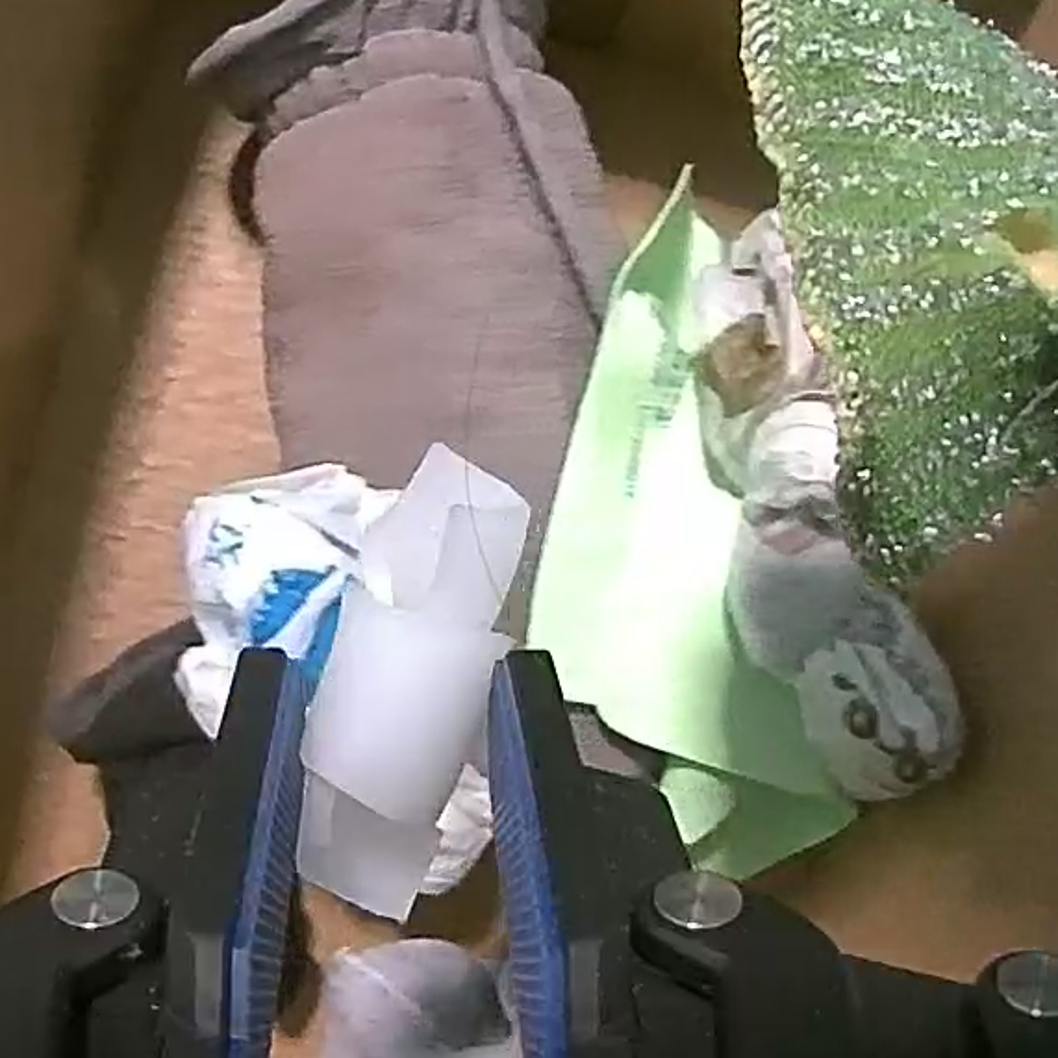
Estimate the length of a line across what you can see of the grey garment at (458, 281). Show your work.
True size ≈ 8.5 cm
Opposite edges: (265, 326), (617, 245)
Apparent size = √((617 − 265)² + (326 − 245)²) = 361 px
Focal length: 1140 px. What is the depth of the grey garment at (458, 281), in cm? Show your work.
Distance = focal length × true size ÷ apparent size = 1140 × 8.5 ÷ 361 = 26.8 cm
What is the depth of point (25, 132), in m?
0.237
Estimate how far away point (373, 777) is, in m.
0.118
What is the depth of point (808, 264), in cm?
11.5
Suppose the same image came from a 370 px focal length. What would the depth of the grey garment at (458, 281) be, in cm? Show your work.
Distance = focal length × true size ÷ apparent size = 370 × 8.5 ÷ 361 = 8.7 cm
